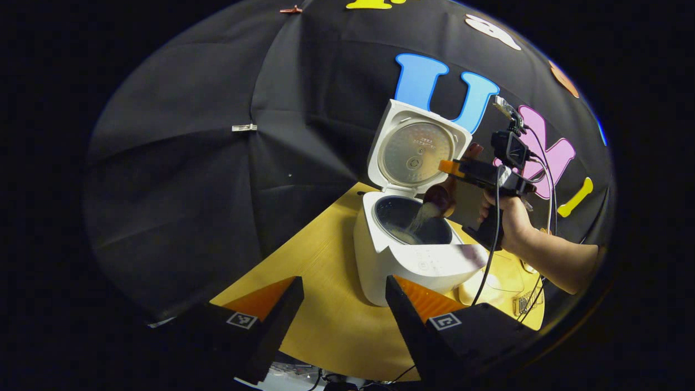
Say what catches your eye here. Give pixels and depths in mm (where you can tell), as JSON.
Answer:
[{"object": "dark inner pot", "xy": [413, 226]}, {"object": "pale wood-grain table", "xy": [329, 323], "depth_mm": 241}]

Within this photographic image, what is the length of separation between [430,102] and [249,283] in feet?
2.322

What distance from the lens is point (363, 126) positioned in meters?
0.588

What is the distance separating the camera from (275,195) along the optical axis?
0.745 metres

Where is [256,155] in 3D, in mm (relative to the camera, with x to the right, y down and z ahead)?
(-346, -175, 603)

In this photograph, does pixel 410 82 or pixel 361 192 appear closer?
pixel 410 82

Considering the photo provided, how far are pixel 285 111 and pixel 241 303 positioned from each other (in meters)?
0.684

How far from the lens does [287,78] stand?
0.494 m

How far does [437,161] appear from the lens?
42.5 centimetres

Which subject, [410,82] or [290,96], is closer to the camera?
[410,82]

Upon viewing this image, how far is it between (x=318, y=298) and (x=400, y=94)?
2.144 ft

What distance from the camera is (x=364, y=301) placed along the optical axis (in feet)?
1.000

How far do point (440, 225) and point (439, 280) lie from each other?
0.227 meters

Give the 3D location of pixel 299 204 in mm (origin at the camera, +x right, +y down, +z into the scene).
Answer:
(-234, 47, 842)

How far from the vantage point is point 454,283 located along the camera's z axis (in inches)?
9.67

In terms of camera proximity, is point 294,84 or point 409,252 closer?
point 409,252

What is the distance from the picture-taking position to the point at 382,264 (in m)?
0.250

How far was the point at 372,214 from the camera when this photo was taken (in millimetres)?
370
